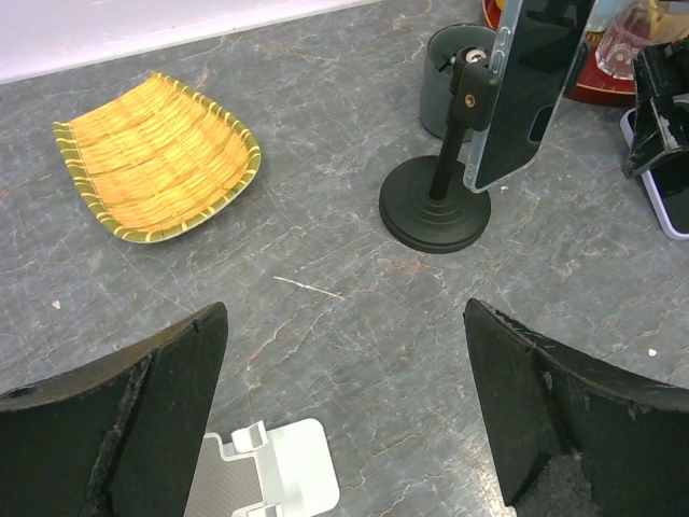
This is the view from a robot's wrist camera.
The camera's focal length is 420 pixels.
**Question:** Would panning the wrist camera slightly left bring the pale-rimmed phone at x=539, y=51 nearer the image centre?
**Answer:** No.

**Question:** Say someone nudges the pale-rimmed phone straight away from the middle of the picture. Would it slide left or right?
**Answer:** Right.

